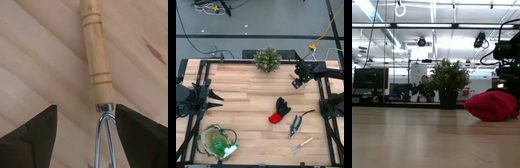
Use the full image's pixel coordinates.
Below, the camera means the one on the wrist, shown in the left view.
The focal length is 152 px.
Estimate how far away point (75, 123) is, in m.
0.147
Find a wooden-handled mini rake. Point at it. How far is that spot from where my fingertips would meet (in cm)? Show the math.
Where the fingertips would meet: at (87, 111), depth ≈ 10.9 cm
Wooden-handled mini rake: at (96, 55), depth ≈ 12.3 cm
Forward = object depth - fingertip depth = 12.3 - 10.9 = 1.4 cm
Right of the fingertips ≈ 0.9 cm
Down from the fingertips ≈ -4.2 cm
Distance = √(forward² + right² + down²) = √(1.4² + 0.9² + (-4.2)²) = 4.5 cm
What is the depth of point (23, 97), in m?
0.144
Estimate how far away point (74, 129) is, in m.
0.147
